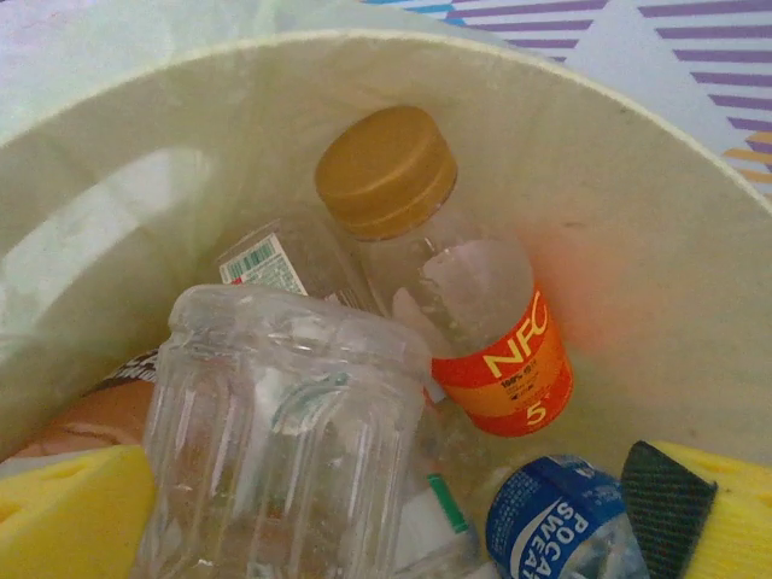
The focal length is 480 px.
(1) does the gripper need to shift right to line up with the bin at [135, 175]
Solution: Nope.
(2) If I want the jaws centered on the bin vertically in the wrist view, how far up or down do I go in cm?
Solution: 4.5 cm up.
(3) Need the vertical delta between the gripper's pointing axis and the tan cap at [387, 174] in end-effector coordinates. Answer in cm.
Solution: 4.4 cm up.
